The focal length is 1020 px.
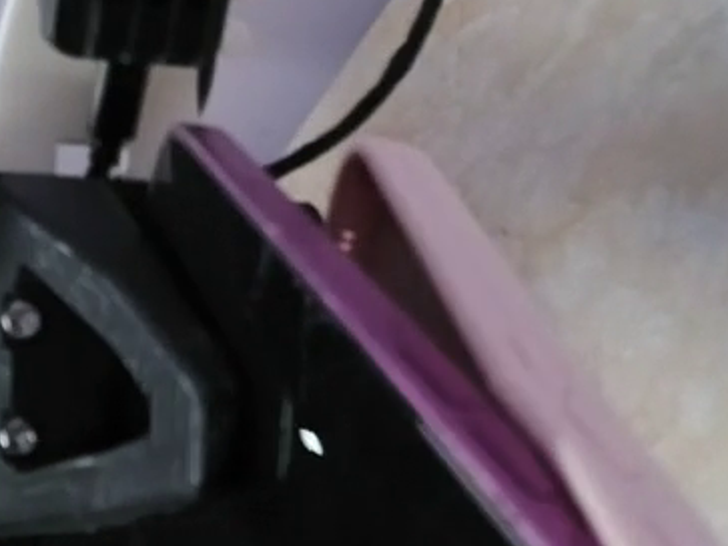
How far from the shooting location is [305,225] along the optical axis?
0.420 feet

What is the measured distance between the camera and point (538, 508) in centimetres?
8.1

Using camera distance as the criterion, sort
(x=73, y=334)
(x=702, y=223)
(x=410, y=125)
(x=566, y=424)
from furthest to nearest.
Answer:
(x=410, y=125) → (x=702, y=223) → (x=73, y=334) → (x=566, y=424)

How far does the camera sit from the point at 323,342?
11.1 centimetres

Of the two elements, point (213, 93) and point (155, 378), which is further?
point (213, 93)

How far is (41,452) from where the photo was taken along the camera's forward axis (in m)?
0.18

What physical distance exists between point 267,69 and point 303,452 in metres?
0.57

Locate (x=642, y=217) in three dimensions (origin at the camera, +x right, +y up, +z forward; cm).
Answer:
(9.8, 2.0, 35.8)

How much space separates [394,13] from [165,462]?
51.7 centimetres

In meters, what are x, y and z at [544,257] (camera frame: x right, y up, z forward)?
(0.070, 0.006, 0.395)

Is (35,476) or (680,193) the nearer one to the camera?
(35,476)

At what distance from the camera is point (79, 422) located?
0.18 metres

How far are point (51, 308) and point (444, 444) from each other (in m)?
0.11

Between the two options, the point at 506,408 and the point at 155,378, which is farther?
the point at 155,378

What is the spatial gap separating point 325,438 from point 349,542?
0.01 meters

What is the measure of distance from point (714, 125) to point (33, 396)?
259 millimetres

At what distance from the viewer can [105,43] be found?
0.19 m

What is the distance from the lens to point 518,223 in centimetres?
41.9

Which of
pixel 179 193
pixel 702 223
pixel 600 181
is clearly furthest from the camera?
pixel 600 181

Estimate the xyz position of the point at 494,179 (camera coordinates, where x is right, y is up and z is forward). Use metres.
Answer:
(0.057, 0.041, 0.447)

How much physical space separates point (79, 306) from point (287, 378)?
0.05 meters

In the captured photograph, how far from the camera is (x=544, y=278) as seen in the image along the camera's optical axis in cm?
39.0

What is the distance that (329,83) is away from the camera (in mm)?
674
